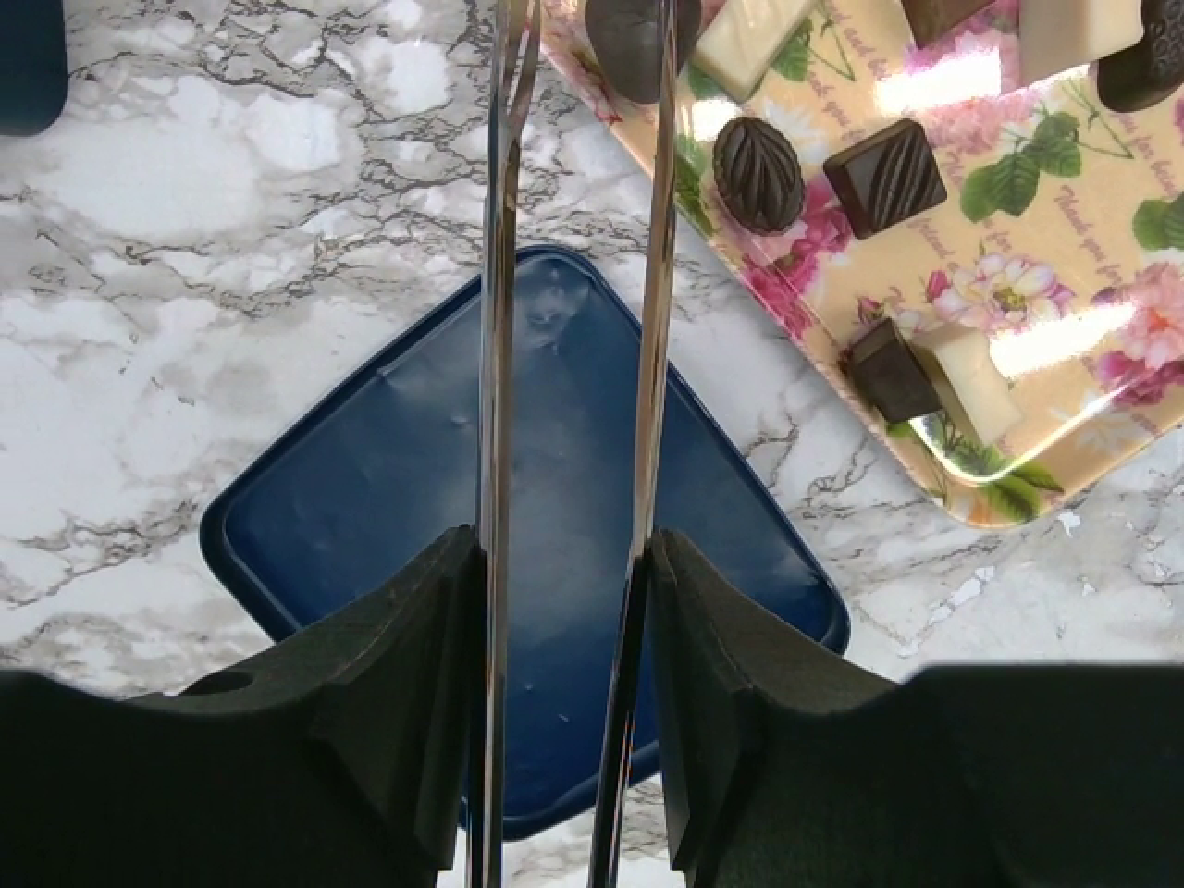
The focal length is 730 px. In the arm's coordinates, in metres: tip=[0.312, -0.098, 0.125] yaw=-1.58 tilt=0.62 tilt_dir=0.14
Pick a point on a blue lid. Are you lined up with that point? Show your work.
Blue lid: pixel (555, 463)
Spot straight below the gripper: (610, 426)
Error right in the image ≈ -0.020 m
Error up in the image ≈ -0.014 m
Image right, in the arm's axes = (cos(yaw), sin(yaw)) = (cos(-1.58), sin(-1.58)) = (-0.009, -1.000)
Image up, in the arm's axes = (-sin(yaw), cos(yaw)) = (1.000, -0.009)
Move = error right × image right + error up × image up = -0.020 × (-0.009, -1.000) + (-0.014) × (1.000, -0.009) = (-0.014, 0.020) m
New position = tip + move = (0.312, -0.098) + (-0.014, 0.020) = (0.298, -0.078) m
Distance to move = √((-0.014)² + 0.020²) = 0.024 m
Lined up (within 0.02 m)? 0.024 ≥ 0.02, so no
